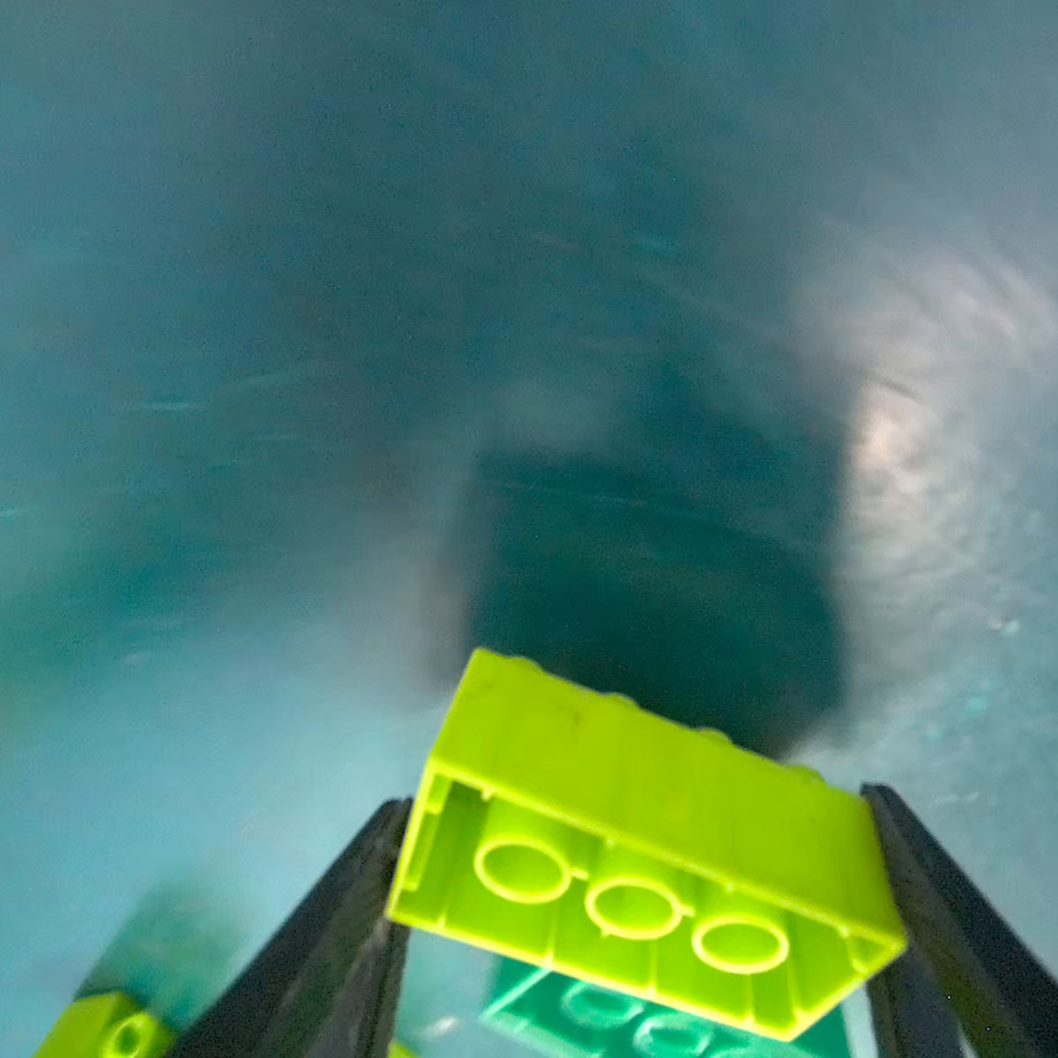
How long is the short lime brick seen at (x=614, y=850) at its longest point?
6.1 cm
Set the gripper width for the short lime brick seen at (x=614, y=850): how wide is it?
3.7 cm
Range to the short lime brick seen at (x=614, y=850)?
7.8 cm
